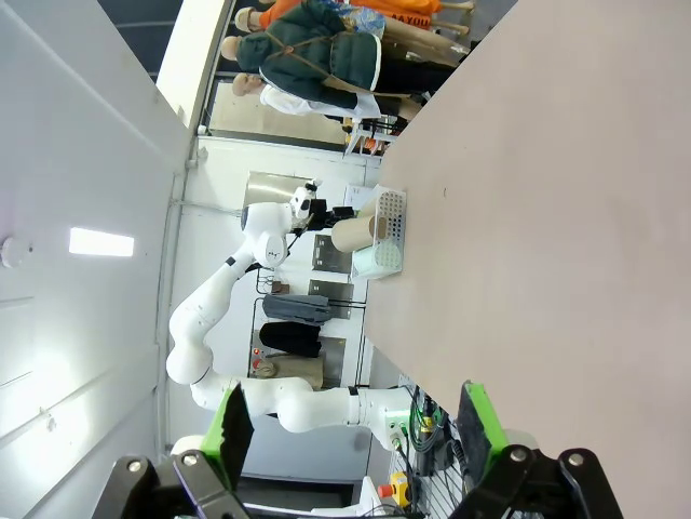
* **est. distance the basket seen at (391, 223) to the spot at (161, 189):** 332.1 cm
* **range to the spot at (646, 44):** 21.7 cm
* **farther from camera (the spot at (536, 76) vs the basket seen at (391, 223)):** The basket seen at (391, 223)
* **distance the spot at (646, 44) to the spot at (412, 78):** 197.9 cm
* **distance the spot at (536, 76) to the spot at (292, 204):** 75.2 cm
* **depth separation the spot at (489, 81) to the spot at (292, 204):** 52.3 cm
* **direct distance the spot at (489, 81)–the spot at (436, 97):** 25.9 cm
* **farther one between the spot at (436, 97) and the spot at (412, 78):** The spot at (412, 78)
